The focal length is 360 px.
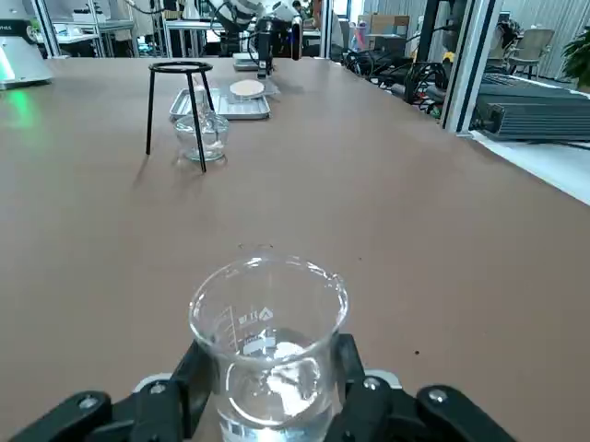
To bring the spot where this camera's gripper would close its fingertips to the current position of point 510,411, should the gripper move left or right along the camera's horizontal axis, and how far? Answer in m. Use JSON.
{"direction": "right", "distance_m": 0.130}

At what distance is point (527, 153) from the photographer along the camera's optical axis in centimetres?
61.0

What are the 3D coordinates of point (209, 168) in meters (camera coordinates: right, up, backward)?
(-0.119, 0.074, -0.490)

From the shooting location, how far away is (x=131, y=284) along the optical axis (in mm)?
282

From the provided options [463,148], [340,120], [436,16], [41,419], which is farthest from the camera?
[436,16]

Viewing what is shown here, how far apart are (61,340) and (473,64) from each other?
2.205 feet

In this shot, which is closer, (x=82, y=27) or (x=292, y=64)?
(x=292, y=64)

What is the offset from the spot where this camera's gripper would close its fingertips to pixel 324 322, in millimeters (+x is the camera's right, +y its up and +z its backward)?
(21, 10, -4)

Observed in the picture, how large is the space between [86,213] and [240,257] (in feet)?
0.617

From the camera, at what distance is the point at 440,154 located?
57.1cm

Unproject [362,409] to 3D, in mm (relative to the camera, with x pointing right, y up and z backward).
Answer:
(17, -48, -91)

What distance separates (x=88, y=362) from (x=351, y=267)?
20.4 centimetres

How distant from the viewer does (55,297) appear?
0.266 meters

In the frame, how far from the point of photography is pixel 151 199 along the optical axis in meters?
0.409

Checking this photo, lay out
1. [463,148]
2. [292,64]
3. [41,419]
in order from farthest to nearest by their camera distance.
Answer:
[292,64], [463,148], [41,419]

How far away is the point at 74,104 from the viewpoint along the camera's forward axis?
30.95 inches

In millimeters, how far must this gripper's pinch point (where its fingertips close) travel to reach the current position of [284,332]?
15

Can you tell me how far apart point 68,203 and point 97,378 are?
25.3 centimetres

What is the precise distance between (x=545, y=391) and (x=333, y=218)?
22.8 centimetres

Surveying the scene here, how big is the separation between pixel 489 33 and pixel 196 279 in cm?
59.6

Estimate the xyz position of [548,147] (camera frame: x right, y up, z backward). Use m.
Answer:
(0.459, 0.137, -0.646)

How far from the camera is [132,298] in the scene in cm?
26.9

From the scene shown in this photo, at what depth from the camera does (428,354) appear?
0.232m

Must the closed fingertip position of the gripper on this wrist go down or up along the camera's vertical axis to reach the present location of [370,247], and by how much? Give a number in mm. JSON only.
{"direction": "up", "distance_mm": 31}

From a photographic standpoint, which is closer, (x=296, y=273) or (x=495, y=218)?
(x=296, y=273)

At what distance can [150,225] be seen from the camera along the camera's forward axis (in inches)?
14.15

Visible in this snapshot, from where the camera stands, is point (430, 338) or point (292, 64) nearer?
point (430, 338)
